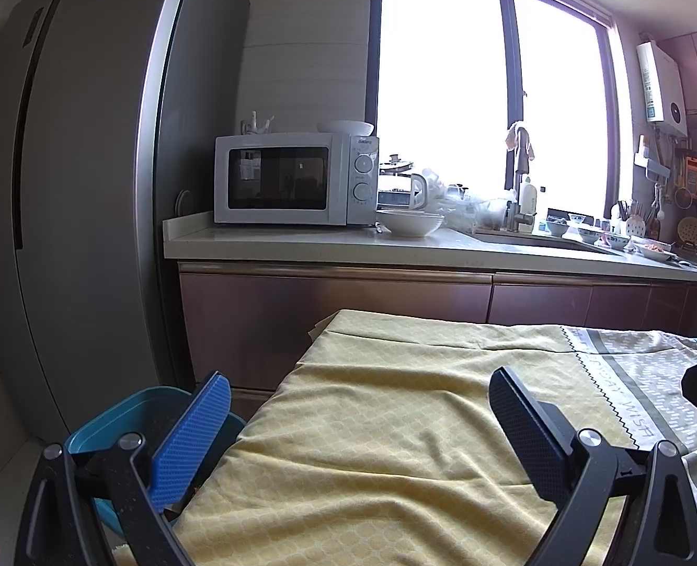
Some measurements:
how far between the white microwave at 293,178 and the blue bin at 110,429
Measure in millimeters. Approximately 701 millimeters
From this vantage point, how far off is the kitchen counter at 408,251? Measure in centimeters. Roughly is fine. Approximately 65 centimeters
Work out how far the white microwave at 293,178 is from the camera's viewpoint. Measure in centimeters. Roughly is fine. Approximately 80 centimeters
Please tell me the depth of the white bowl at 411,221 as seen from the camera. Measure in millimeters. Approximately 780 millimeters
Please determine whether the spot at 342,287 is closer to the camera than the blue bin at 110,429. Nope
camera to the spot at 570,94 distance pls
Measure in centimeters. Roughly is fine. Approximately 115 centimeters
